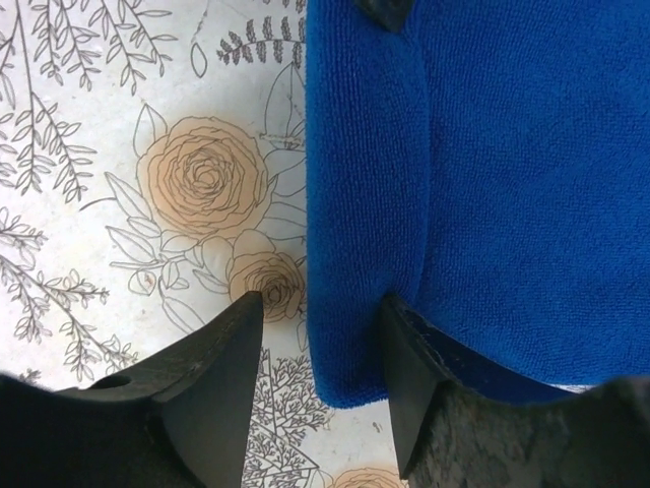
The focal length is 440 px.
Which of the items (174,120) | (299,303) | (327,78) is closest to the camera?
(327,78)

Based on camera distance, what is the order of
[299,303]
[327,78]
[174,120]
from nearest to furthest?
[327,78] → [174,120] → [299,303]

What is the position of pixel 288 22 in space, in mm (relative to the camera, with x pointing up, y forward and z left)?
(66, 131, 11)

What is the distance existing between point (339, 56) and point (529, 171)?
7.1cm

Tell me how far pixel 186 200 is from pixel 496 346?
11.5 centimetres

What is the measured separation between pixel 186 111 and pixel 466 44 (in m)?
0.09

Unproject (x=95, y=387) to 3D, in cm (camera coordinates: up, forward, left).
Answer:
(-2.4, 7.4, 3.9)

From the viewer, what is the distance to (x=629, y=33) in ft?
0.44

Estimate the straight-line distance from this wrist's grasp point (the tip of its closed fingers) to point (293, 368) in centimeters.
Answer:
3.1

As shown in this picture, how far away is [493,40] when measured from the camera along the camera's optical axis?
0.13m

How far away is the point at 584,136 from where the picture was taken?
0.456ft

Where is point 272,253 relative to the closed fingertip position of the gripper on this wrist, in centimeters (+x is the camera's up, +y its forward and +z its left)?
(1.6, 0.0, 1.6)

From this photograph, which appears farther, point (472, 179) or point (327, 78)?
point (472, 179)

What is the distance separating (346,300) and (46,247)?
0.324ft

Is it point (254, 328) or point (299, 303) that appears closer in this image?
point (254, 328)

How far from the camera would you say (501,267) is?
5.77 inches

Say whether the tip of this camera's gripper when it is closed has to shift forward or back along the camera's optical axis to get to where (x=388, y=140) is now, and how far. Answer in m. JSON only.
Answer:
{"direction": "back", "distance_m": 0.028}

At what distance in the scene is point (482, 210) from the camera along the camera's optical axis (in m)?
0.14

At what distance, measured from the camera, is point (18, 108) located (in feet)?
0.42

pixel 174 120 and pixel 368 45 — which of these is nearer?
pixel 368 45

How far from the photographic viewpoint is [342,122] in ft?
0.38

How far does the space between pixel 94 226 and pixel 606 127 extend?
16.6 centimetres

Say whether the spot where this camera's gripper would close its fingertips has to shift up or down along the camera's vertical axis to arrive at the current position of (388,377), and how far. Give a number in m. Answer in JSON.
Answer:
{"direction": "down", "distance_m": 0.020}

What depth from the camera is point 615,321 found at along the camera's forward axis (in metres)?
0.15

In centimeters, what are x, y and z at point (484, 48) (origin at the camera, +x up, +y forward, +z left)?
(5.8, 13.1, -4.7)

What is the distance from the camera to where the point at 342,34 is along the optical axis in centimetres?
11.2

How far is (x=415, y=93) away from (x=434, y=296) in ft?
0.21
